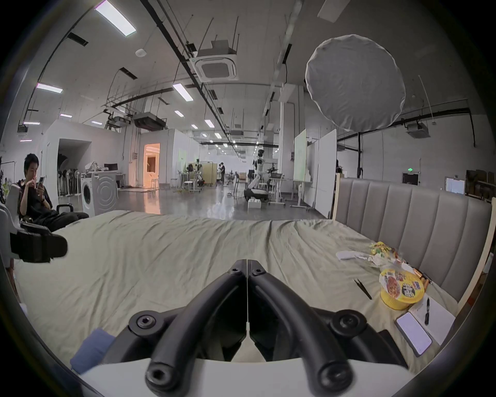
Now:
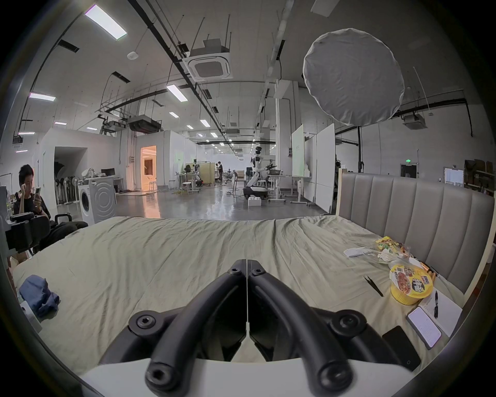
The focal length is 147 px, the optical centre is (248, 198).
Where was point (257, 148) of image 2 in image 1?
[260, 151]
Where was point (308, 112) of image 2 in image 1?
[312, 117]
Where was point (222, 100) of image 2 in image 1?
[227, 102]
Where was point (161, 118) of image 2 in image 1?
[166, 116]
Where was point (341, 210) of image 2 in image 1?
[337, 214]
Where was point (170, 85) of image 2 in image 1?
[176, 84]
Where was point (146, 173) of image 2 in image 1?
[149, 170]
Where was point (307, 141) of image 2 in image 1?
[309, 146]
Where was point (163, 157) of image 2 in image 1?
[166, 155]
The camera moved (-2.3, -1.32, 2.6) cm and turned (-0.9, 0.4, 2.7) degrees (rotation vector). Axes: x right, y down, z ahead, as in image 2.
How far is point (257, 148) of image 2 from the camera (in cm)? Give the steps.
Same point in image 1: (260, 151)
Lens distortion: small
With the camera's turn undone = (260, 151) rotated by (0.9, -0.4, -2.7) degrees = (257, 148)
Disparity in x = 257 − 257 = 0 px, too small to triangulate
Estimated depth ≈ 412.0 cm
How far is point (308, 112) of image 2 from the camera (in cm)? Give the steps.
Same point in image 1: (312, 117)
Lens distortion: too large to triangulate
Estimated depth ≈ 624.5 cm
